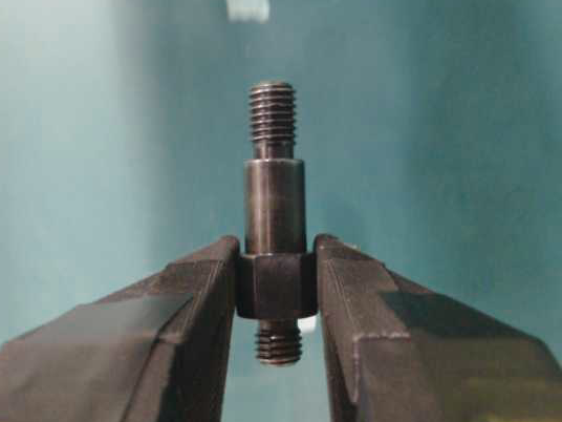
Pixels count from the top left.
In this photo, of pixel [43, 292] and the shaft near [276, 198], the more distant one is pixel [43, 292].
Pixel [407, 157] sits two hundred three millimetres from the camera.
Of pixel [265, 196] and pixel [172, 45], the one sitting further away is pixel [172, 45].
Along the camera's viewing axis, pixel [119, 166] is two hundred seven millimetres out.
Of pixel [267, 324] and pixel [389, 252], the one nearer the lens is pixel [267, 324].
The segment joining the shaft near [276, 198] and pixel [172, 45] has a length of seventy-five millimetres.
The real-world distance between pixel [389, 252] and pixel [43, 292] is approximately one hundred five millimetres.
